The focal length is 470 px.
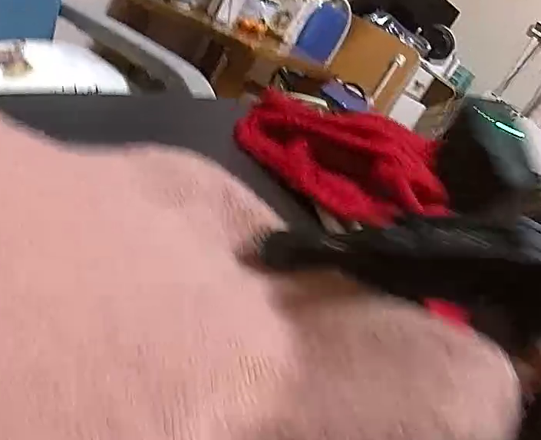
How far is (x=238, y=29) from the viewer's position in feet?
4.471

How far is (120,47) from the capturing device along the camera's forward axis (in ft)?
2.901

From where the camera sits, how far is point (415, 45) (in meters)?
2.286

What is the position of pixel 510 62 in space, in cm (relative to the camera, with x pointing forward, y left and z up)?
(266.6, -153.0, 109.7)

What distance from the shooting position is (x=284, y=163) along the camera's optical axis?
54.6 cm

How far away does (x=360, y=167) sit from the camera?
57.0cm

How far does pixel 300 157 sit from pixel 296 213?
0.380ft

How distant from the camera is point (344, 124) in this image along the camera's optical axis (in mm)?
623

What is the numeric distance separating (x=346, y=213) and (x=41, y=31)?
0.854 meters

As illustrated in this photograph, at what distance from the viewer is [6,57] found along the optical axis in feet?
2.274

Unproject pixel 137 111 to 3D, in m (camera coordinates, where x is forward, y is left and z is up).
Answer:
(0.536, 0.152, 0.133)

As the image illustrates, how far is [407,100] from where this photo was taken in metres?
2.316

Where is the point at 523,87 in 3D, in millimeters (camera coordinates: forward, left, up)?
(2669, -1614, 938)

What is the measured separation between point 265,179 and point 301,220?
0.074 meters

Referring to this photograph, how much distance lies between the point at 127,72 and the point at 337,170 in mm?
543

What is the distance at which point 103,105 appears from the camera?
0.512m
